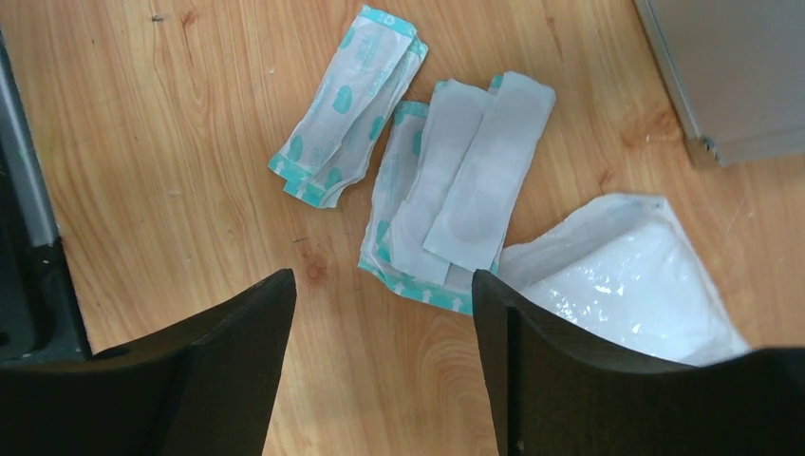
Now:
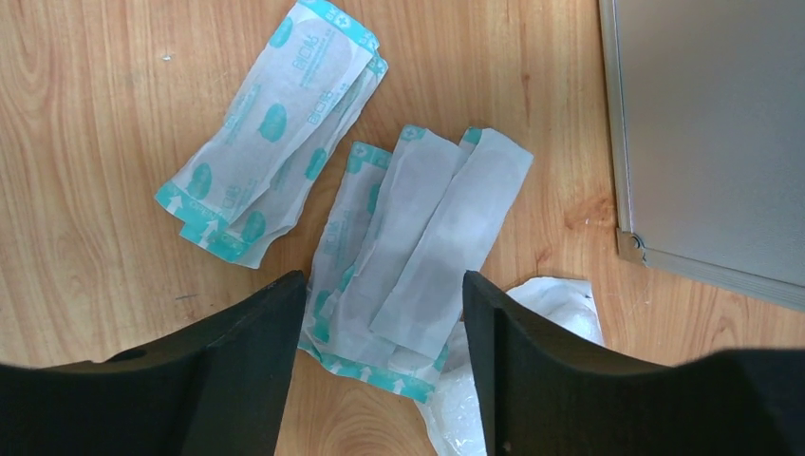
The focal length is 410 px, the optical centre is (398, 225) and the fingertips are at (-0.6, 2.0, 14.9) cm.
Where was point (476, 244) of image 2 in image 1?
[511, 168]
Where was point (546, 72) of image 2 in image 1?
[570, 10]
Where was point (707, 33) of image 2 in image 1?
out of view
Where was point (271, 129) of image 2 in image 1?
[342, 104]
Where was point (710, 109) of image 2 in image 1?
out of view
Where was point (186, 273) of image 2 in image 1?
[298, 222]
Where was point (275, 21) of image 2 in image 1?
[341, 30]
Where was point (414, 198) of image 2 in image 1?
[449, 136]
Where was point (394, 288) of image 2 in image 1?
[440, 213]
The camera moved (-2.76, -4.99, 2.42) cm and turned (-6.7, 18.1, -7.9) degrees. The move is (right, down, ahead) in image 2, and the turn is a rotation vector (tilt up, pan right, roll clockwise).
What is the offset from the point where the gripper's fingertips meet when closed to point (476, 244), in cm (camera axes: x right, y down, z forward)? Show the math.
Same point in image 1: (511, 168)
Lens distortion: small
With the camera's turn undone = (511, 168) rotated by (6.7, -18.1, 7.9) degrees = (390, 128)
Parallax in y = 128 - 244 = -116 px
Pixels from centre = 128 - 225 = -97 px
Depth = (focal length * move down - pixels from centre * move ahead) / parallax = (410 * (-4.99) - (-97) * 2.42) / (-116) = (-2045.9 - (-234.74)) / (-116) = -1811.16 / (-116) = 15.6 cm
Right of the camera = (x - centre x) * depth / focal length = (476 - 398) * 15.6 / 410 = 3.0 cm
Down from the camera = (y - centre y) * depth / focal length = (244 - 225) * 15.6 / 410 = 0.7 cm
From the fingertips = (right, down, depth) - fingertips = (3.0, 0.7, 15.6) - (-0.6, 2.0, 14.9) = (3.6, -1.3, 0.7) cm
If I closed now, would that point be between the fingertips? maybe
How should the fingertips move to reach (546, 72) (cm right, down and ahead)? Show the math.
Same point in image 1: (570, 10)
Lens distortion: small
With the camera's turn undone = (570, 10) rotated by (6.7, -18.1, 7.9) degrees = (467, -15)
Parallax in y = -15 - 72 = -87 px
Pixels from centre = -15 - 225 = -240 px
Depth = (focal length * move down - pixels from centre * move ahead) / parallax = (410 * (-4.99) - (-240) * 2.42) / (-87) = (-2045.9 - (-580.8)) / (-87) = -1465.1 / (-87) = 16.8 cm
Right of the camera = (x - centre x) * depth / focal length = (546 - 398) * 16.8 / 410 = 6.1 cm
Down from the camera = (y - centre y) * depth / focal length = (72 - 225) * 16.8 / 410 = -6.3 cm
From the fingertips = (right, down, depth) - fingertips = (6.1, -6.3, 16.8) - (-0.6, 2.0, 14.9) = (6.7, -8.3, 1.9) cm
If I closed now, would that point be between the fingertips? no
